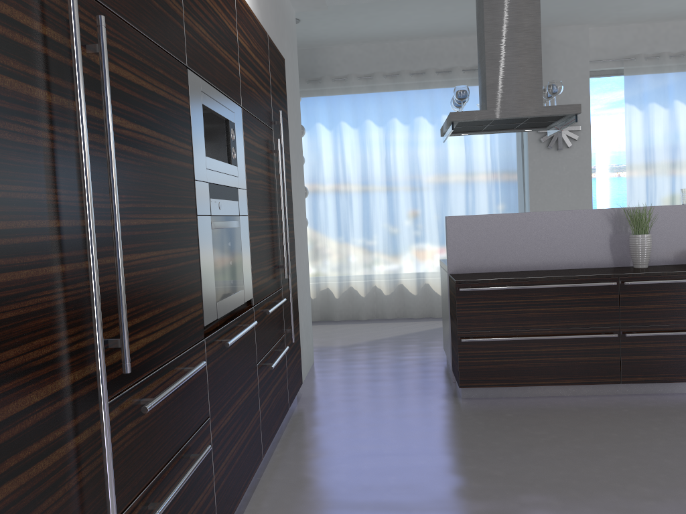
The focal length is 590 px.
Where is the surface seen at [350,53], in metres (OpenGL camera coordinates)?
(0.10, 2.58, -7.51)

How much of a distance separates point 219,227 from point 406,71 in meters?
5.55

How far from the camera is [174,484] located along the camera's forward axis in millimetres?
1863

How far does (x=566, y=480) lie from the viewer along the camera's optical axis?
289 centimetres

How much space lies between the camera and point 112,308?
1.51 m

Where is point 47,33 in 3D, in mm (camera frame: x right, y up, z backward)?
(-631, 479, -1270)

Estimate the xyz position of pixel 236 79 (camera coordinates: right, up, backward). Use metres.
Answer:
(-0.52, 0.85, -2.87)

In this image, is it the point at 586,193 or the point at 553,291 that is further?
the point at 586,193

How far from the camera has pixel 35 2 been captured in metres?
1.23

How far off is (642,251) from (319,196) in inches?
166

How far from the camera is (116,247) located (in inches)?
57.2

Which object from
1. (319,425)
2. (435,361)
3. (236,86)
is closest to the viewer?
(236,86)

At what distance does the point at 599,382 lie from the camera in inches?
161

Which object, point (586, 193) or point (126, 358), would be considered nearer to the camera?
point (126, 358)

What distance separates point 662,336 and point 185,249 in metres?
3.41

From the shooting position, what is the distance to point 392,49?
24.5ft

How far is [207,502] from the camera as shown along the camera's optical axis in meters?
2.17

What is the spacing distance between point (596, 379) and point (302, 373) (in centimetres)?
222

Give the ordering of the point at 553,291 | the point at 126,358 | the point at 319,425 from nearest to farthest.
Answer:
1. the point at 126,358
2. the point at 319,425
3. the point at 553,291

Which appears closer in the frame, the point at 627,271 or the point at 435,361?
the point at 627,271

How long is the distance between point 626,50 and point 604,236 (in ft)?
12.9

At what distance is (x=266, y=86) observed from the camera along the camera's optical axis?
3.59 m

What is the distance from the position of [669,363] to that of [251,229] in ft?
9.85
